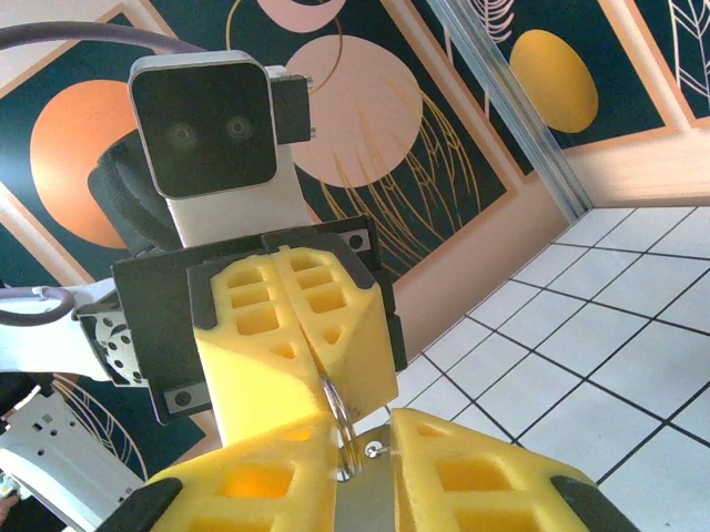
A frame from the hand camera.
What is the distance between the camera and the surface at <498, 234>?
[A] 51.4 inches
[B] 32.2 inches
B
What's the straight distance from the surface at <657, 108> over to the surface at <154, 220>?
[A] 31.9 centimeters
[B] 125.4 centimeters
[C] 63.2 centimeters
C
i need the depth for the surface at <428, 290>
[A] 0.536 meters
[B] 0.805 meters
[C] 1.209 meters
B
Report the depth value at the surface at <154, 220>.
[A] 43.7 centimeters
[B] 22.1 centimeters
B
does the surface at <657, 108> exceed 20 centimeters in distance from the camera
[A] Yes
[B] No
A
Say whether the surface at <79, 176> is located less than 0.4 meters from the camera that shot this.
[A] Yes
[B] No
B
